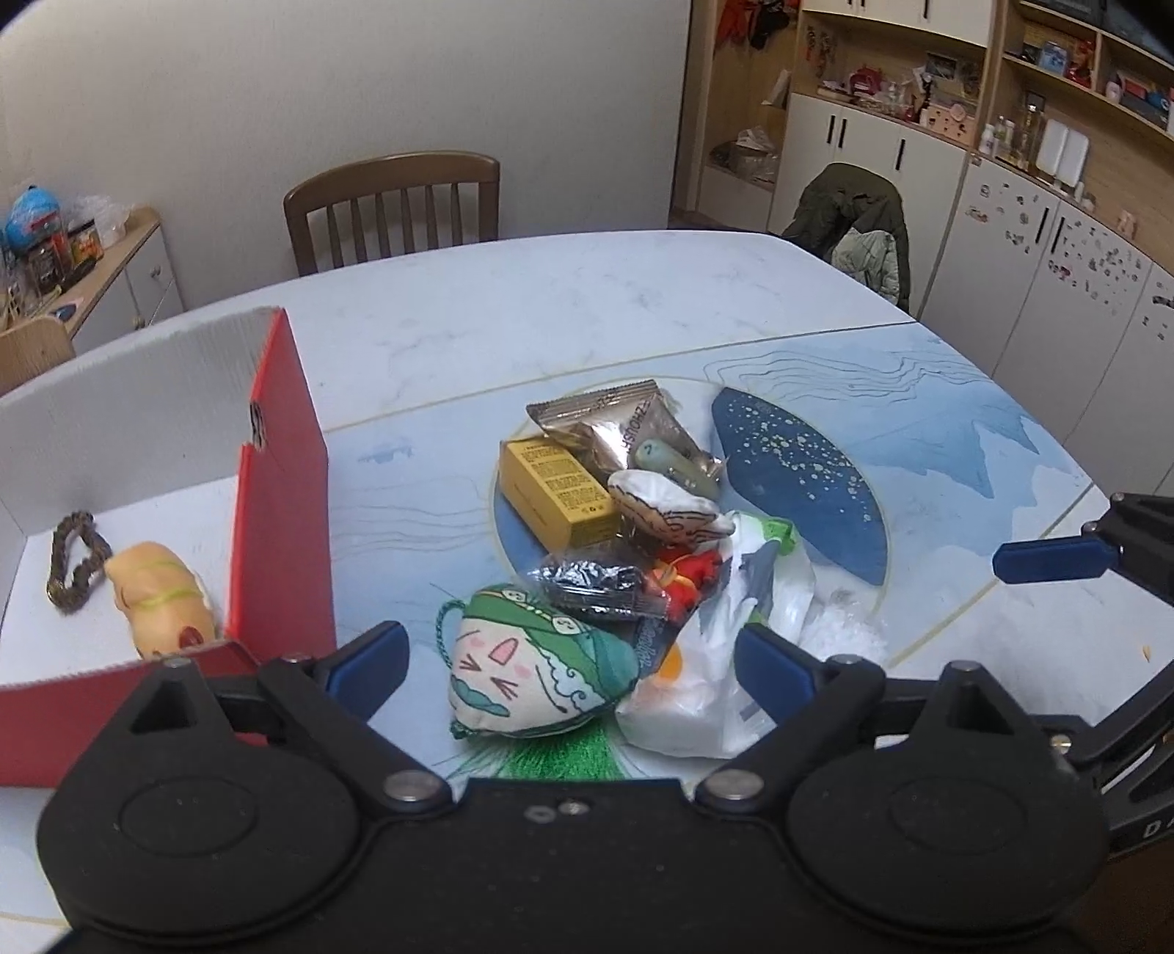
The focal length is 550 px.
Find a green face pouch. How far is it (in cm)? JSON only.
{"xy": [540, 671], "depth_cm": 19.0}
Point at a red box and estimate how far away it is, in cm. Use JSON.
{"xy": [282, 499], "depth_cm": 20.0}
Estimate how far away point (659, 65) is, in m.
1.010
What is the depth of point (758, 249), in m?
0.628
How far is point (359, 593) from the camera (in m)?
0.254
